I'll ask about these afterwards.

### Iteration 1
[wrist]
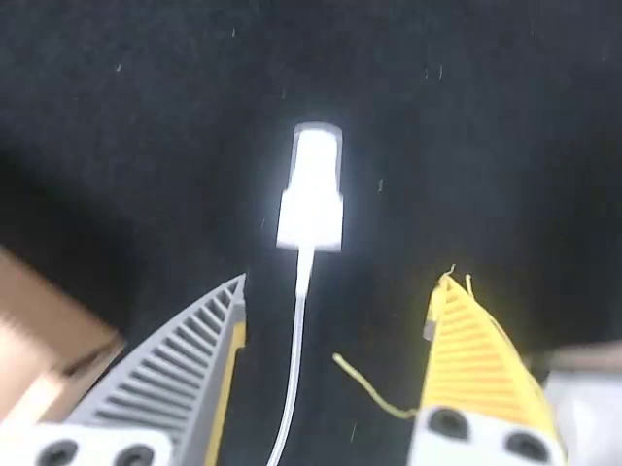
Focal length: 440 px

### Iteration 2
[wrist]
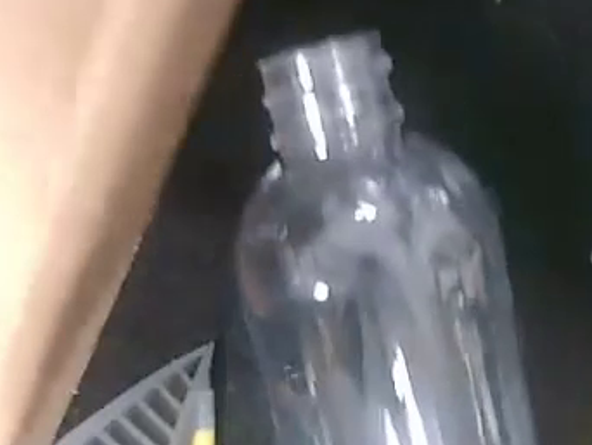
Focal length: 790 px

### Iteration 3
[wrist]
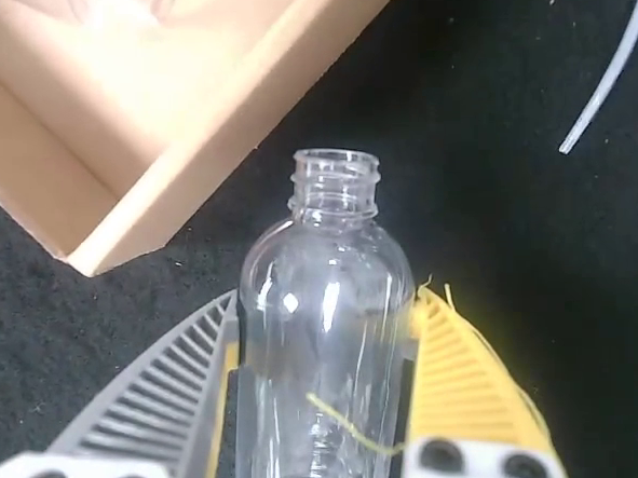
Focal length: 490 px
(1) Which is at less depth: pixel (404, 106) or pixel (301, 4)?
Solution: Pixel (301, 4)
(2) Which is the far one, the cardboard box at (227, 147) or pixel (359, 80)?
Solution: Pixel (359, 80)
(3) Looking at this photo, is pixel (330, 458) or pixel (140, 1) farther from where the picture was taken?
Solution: Pixel (140, 1)
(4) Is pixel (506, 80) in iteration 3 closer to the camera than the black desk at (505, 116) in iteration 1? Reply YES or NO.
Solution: YES
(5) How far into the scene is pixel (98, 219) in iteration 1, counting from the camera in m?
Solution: Approximately 0.175 metres
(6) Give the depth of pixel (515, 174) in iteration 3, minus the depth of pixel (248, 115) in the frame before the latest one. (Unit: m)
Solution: 0.025 metres
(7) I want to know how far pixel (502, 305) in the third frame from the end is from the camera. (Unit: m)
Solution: Approximately 0.183 metres
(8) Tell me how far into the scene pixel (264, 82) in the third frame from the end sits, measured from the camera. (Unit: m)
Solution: Approximately 0.185 metres
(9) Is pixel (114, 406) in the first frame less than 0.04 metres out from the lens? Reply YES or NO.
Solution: NO
